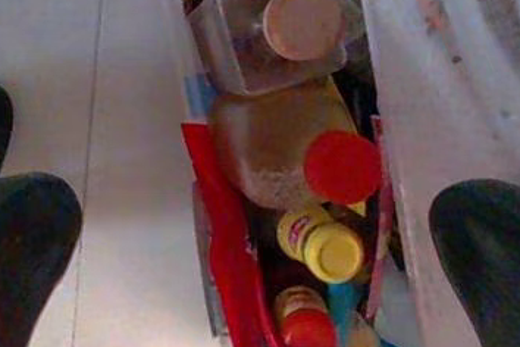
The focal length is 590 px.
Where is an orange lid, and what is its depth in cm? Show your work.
Position in the image: (303, 18)
Endpoints: (263, 22), (342, 22)
Size in the image = 342 − 263 = 79 px
Actual size ≈ 3.5 cm
Distance from the camera = focal length × actual size / size in the image = 590 × 3.5 / 79 = 26.1 cm
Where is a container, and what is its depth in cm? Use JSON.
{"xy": [244, 65], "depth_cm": 29.7}
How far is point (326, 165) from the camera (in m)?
0.285
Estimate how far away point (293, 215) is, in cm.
31.1
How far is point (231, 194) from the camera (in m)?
0.325
